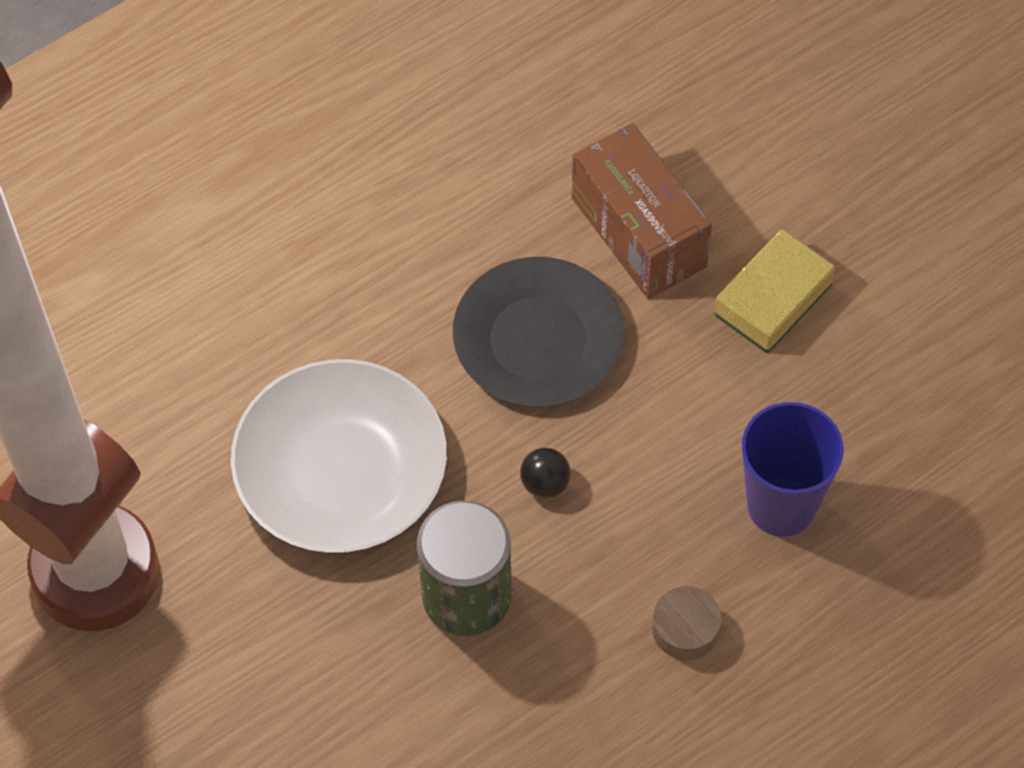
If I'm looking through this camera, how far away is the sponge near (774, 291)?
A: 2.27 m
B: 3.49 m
A
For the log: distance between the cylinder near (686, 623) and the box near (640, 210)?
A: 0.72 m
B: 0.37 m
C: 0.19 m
B
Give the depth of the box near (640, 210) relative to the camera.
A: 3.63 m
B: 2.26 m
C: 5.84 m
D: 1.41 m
B
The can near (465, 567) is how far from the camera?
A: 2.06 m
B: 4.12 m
A
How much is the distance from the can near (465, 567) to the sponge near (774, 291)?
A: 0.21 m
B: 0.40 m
B
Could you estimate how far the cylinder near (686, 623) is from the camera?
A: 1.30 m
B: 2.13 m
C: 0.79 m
B
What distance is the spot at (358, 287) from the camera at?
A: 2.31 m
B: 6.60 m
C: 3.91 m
A
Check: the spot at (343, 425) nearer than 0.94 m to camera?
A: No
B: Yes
A
